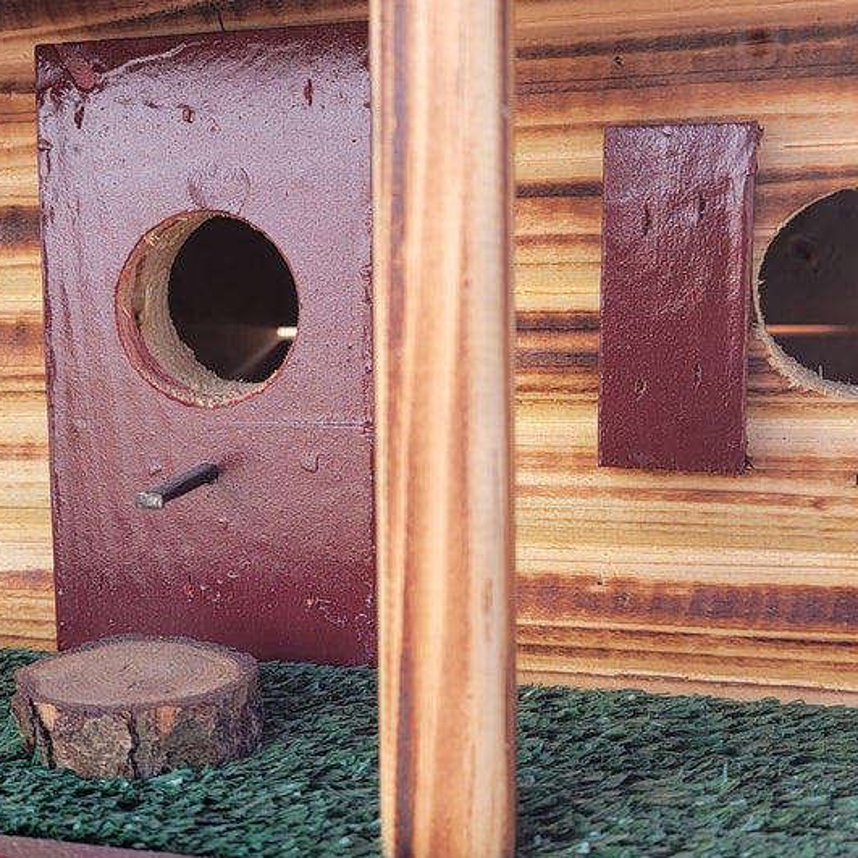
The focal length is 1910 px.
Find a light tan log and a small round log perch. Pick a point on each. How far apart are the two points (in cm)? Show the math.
Light tan log: at (443, 407), depth ≈ 30.5 cm
Small round log perch: at (139, 706), depth ≈ 36.0 cm
Difference in the image plane ≈ 7.7 cm
Depth difference = 36.0 − 30.5 = 5.5 cm
Distance = √(difference in the image plane² + depth difference²) = √(7.7² + 5.5²) = 9.5 cm
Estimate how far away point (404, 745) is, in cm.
31.4
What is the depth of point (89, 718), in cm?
35.9
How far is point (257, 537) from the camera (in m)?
0.405
